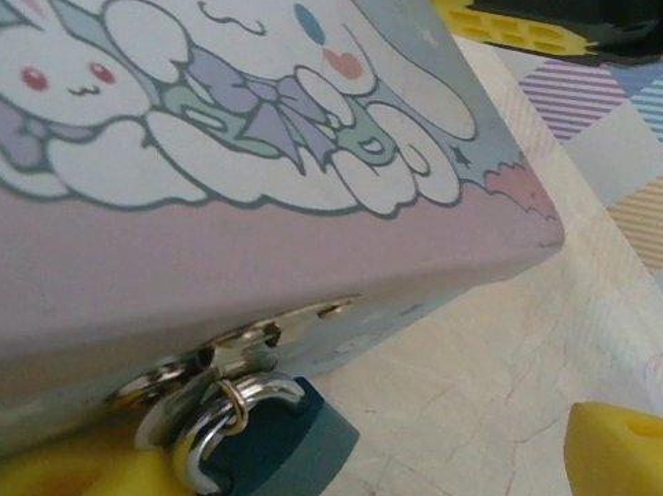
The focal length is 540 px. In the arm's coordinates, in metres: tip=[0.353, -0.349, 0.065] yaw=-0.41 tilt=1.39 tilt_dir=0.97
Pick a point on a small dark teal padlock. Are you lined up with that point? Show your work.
Small dark teal padlock: at (282, 463)
Where the gripper would land, going straight down: (350, 452)
Gap right in the picture ≈ -0.016 m
Gap up in the picture ≈ -0.008 m
Picture right, in the arm's axes = (cos(yaw), sin(yaw)) = (cos(-0.41), sin(-0.41)) = (0.917, -0.399)
Picture up, in the arm's axes = (-sin(yaw), cos(yaw)) = (0.399, 0.917)
Move = gap right * picture right + gap up * picture up = -0.016 * (0.917, -0.399) + (-0.008) * (0.399, 0.917) = (-0.018, -0.001) m
New position = tip + move = (0.353, -0.349) + (-0.018, -0.001) = (0.335, -0.350) m
Length of the move = sqrt((-0.018)^2 + (-0.001)^2) = 0.018 m
Lined up (within 0.02 m)? 0.018 < 0.02, so yes
